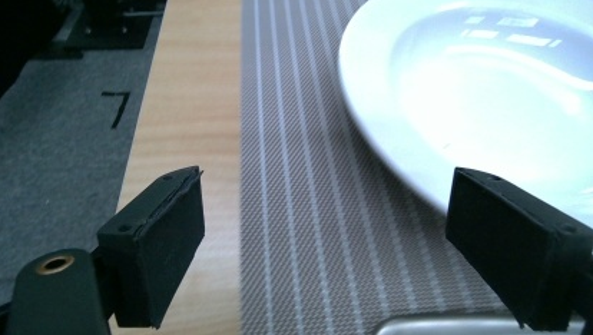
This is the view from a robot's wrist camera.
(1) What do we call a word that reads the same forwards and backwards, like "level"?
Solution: A word that reads the same in both directions is called a palindrome.
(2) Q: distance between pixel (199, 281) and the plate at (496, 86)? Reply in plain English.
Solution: roughly 21.5 cm
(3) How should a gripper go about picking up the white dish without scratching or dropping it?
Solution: Grip it gently but firmly by the rim and keep it level while lifting it slowly.
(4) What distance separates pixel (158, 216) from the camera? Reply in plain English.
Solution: Roughly 7.0 cm from the viewpoint.
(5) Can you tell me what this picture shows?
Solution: Two black gripper fingers hover over a table with a grey striped mat, where a shiny white dish sits near a rounded metallic edge.
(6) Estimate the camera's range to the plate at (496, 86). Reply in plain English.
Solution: Looks like 20.2 cm.
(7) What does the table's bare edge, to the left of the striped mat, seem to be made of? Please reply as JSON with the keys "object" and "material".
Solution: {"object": "table edge", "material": "light wood or wood-look laminate"}
